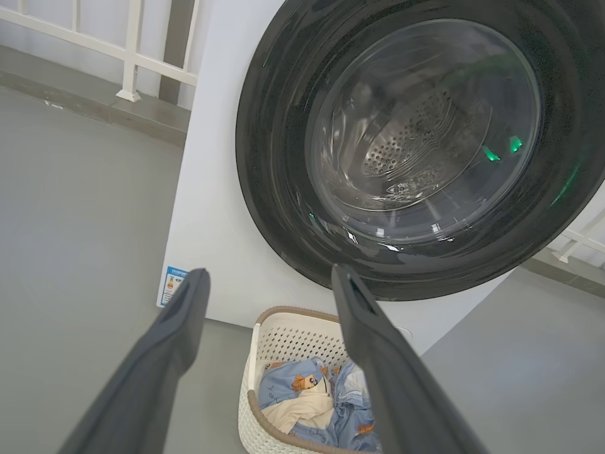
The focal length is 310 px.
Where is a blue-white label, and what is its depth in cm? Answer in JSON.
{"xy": [172, 272], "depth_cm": 51.6}
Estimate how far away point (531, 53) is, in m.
0.334
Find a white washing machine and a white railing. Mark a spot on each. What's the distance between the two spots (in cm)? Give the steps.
White washing machine: pixel (408, 128), depth ≈ 43.0 cm
White railing: pixel (127, 54), depth ≈ 103.0 cm
Offset across the image ≈ 81.5 cm
Depth offset = 103.0 − 43.0 = 60.0 cm
Total distance = √(offset across the image² + depth offset²) = √(81.5² + 60.0²) = 101.2 cm
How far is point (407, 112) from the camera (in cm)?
41.6
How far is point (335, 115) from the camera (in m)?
0.397
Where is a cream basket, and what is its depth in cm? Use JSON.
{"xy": [295, 333], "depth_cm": 55.9}
